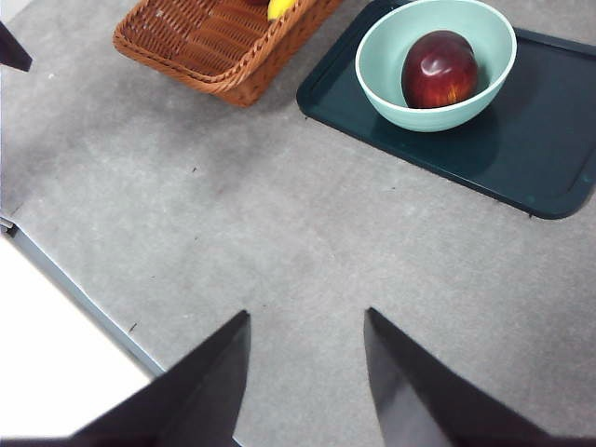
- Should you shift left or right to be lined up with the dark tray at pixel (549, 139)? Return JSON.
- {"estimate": "right"}
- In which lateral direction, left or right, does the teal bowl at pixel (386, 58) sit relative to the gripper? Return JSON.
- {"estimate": "right"}
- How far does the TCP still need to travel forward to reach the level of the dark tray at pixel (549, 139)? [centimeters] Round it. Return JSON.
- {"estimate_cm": 23}
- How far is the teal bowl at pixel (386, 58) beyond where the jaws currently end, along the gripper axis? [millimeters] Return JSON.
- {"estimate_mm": 293}
